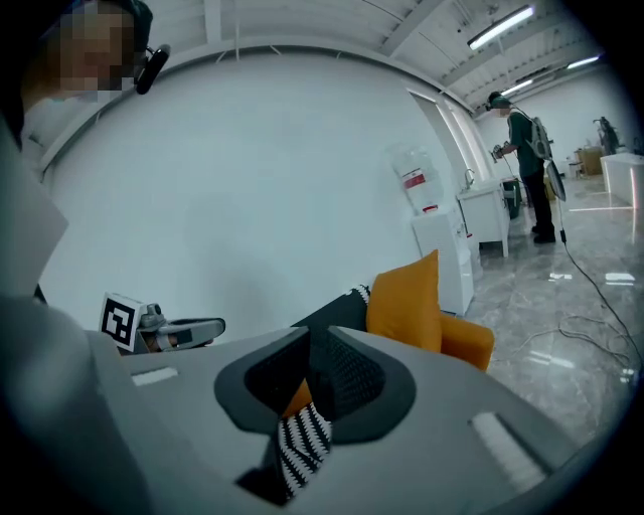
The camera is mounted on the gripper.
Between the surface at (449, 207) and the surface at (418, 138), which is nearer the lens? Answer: Looking at the surface at (418, 138) and the surface at (449, 207), the camera sits closer to the surface at (449, 207).
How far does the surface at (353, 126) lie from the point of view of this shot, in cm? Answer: The depth at the surface at (353, 126) is 95.7 cm.
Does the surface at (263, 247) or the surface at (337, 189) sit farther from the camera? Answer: Out of the surface at (263, 247) and the surface at (337, 189), the one further from the camera is the surface at (337, 189).
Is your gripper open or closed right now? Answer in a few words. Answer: Nearly closed
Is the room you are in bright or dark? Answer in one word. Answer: Bright
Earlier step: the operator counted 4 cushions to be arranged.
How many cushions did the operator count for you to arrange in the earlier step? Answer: The operator counted 4 cushions.
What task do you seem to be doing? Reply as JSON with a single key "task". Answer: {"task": "handling or arranging cushions on a seat"}
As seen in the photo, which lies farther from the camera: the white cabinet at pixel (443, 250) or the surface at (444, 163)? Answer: Between the white cabinet at pixel (443, 250) and the surface at (444, 163), the greater distance from the camera belongs to the surface at (444, 163).
